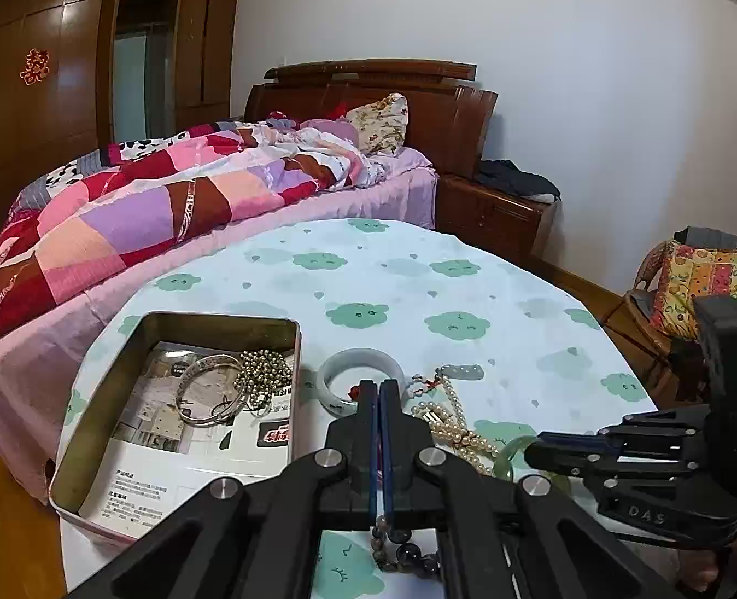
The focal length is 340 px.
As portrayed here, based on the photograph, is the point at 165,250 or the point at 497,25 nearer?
the point at 165,250

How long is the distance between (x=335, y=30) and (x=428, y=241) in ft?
7.728

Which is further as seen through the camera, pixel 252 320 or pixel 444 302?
pixel 444 302

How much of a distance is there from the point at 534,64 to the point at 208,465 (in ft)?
6.504

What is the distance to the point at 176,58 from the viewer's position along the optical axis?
2.124 m

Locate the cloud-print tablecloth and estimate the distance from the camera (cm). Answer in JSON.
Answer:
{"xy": [425, 275], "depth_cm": 43.3}

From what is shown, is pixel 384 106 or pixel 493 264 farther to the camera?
pixel 384 106

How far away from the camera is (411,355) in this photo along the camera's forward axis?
316 mm

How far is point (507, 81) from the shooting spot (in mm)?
1414

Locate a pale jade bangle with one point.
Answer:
(360, 379)

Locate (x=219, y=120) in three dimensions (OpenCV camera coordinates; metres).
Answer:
(-1.572, -1.881, 2.931)

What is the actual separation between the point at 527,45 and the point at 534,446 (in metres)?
1.928

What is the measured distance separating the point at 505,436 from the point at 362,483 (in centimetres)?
21.1

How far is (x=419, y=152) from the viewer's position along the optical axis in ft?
5.328

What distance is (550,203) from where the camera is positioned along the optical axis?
4.491 feet

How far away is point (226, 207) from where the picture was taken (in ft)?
2.913

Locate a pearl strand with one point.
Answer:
(452, 424)

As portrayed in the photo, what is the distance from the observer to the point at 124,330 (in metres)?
0.292

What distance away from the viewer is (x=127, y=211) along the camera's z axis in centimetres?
68.4

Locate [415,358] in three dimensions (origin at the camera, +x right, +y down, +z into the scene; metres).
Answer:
(0.045, 0.056, 0.313)

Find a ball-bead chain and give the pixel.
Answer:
(266, 372)
